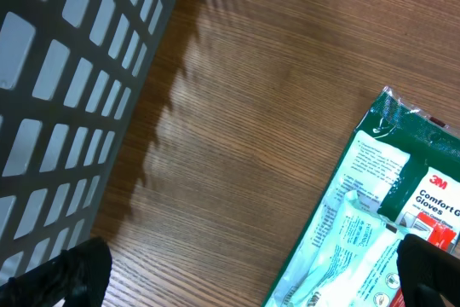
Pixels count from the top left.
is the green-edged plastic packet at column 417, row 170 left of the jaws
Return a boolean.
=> False
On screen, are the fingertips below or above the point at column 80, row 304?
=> Above
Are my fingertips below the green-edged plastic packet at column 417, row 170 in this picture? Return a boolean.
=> True
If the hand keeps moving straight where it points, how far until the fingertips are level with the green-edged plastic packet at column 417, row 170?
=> About 15.1 centimetres
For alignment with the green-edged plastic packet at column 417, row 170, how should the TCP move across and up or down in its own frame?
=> Right by 15.1 centimetres, down by 5.3 centimetres
